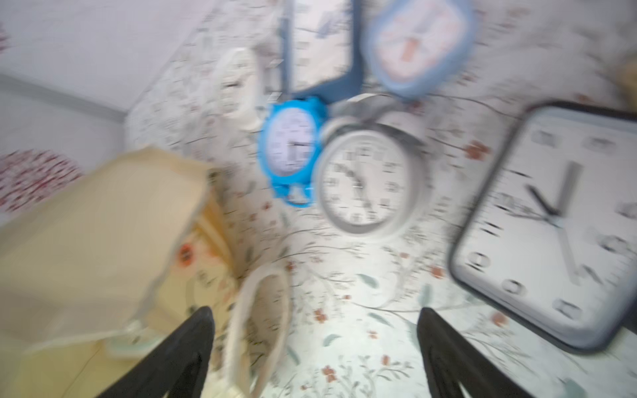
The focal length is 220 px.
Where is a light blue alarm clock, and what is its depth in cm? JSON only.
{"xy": [419, 37], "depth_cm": 22.4}
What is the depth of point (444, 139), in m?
0.229
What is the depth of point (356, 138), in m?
0.228
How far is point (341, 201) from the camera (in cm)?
24.2
